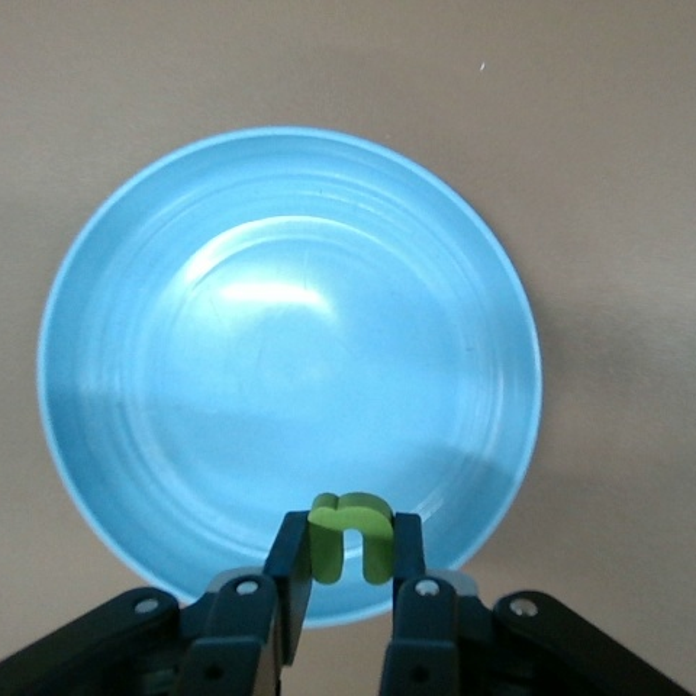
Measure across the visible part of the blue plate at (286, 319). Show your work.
Actual size ≈ 19.4 cm
Opposite edges: (39, 387), (534, 325)
Apparent size = √((534 - 39)² + (387 - 325)²) = 499 px
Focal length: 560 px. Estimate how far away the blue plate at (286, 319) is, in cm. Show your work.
Distance = focal length · actual size / apparent size = 560 · 19.4 / 499 = 21.8 cm
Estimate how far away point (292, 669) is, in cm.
25.8
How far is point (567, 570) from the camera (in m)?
0.250
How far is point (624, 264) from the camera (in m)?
0.234
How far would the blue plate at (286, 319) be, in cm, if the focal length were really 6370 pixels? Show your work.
Distance = focal length · actual size / apparent size = 6370 · 19.4 / 499 = 247.7 cm
